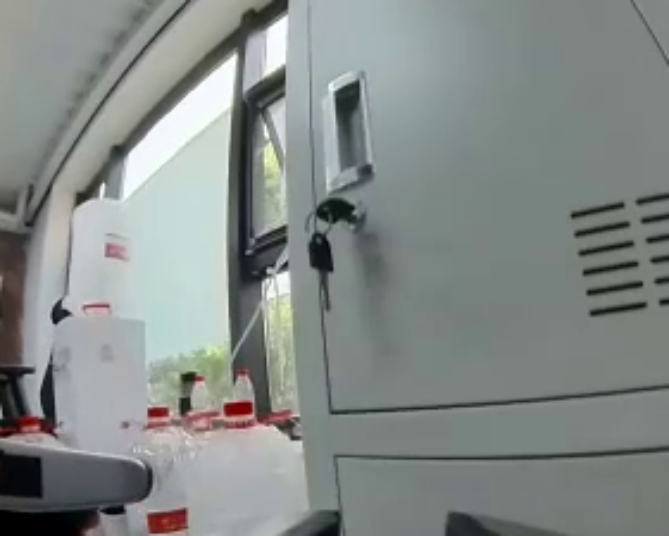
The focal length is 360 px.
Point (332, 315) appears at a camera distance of 25.7 cm.
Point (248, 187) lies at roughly 156.9 cm from the camera.
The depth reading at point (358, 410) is 22.9 cm.
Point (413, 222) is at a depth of 23.3 cm.
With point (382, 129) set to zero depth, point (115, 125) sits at 240.2 cm.
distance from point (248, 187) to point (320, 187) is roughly 135.6 cm
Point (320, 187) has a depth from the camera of 29.1 cm.
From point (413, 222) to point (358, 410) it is 13.1 cm.
